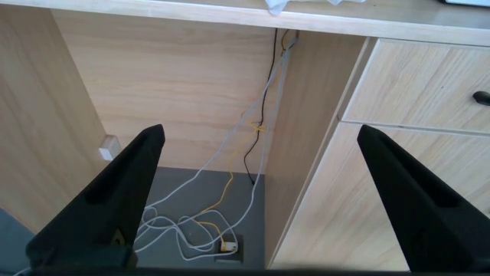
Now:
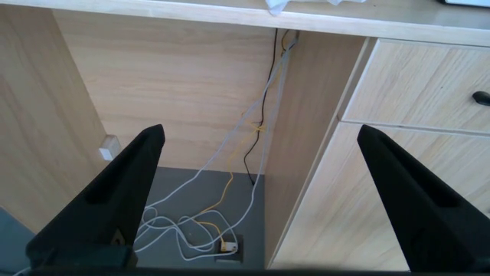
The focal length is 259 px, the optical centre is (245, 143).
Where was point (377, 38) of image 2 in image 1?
[377, 38]
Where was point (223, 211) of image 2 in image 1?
[223, 211]
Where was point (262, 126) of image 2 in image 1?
[262, 125]
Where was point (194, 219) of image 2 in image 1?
[193, 219]
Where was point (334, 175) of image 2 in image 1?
[335, 176]
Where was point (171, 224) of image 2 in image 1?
[171, 224]
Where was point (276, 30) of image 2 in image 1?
[276, 30]
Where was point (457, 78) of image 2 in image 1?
[457, 78]
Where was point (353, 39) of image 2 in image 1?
[353, 39]
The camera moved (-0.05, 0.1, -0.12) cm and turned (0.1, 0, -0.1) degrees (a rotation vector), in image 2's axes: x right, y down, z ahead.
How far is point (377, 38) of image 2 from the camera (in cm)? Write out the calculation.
Match in image 1: (377, 38)
Lens distortion: small
Without the rotation = (377, 38) rotated by (-0.1, 0, 0.1) degrees = (377, 39)
Parallax in y = 39 − 38 = 1 px, too small to triangulate
Depth ≈ 28.5 cm
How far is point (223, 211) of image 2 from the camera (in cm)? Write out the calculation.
Match in image 1: (223, 211)
Lens distortion: small
Without the rotation = (223, 211) rotated by (-0.1, 0, 0.1) degrees = (223, 211)
Parallax in x = 223 − 223 = 0 px, too small to triangulate
Depth ≈ 113.7 cm
